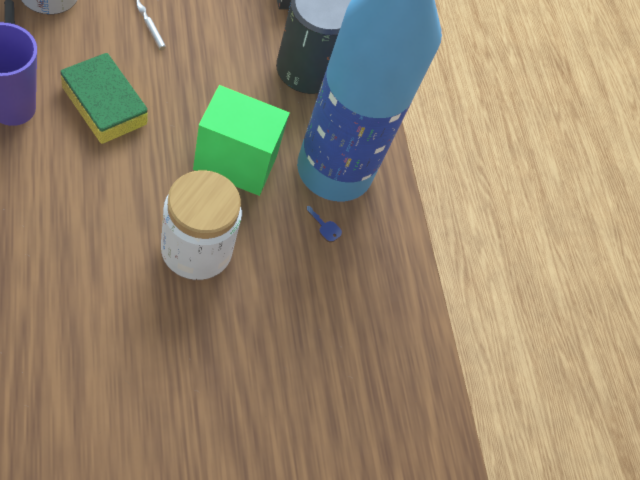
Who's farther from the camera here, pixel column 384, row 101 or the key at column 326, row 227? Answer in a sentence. Comparing how far pixel column 384, row 101 and the key at column 326, row 227 are from the camera, the farther is the key at column 326, row 227.
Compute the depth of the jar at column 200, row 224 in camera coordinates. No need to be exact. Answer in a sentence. The camera depth at the jar at column 200, row 224 is 73 cm.
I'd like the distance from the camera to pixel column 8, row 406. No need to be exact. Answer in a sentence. The camera depth at pixel column 8, row 406 is 72 cm.
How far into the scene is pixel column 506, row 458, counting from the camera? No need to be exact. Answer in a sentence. From the lens, pixel column 506, row 458 is about 159 cm away.
